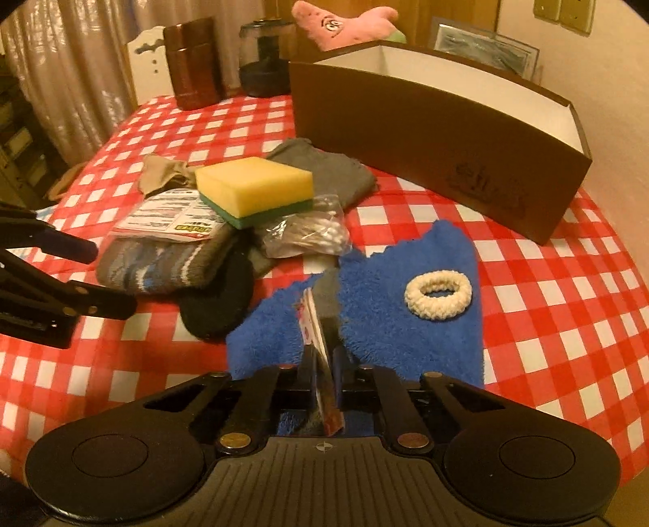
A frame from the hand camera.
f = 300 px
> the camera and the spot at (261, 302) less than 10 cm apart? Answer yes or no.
No.
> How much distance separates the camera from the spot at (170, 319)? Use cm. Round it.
Estimated at 23 cm.
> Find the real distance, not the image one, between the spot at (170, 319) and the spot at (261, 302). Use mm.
My estimate is 82 mm.
